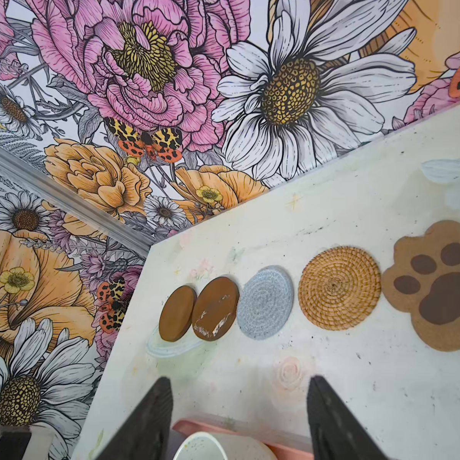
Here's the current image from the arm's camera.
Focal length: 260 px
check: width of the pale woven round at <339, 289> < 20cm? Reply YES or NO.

YES.

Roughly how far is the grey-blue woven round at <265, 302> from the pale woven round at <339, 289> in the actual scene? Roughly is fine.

I get 11cm.

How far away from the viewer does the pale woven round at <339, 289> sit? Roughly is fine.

That's 33cm.

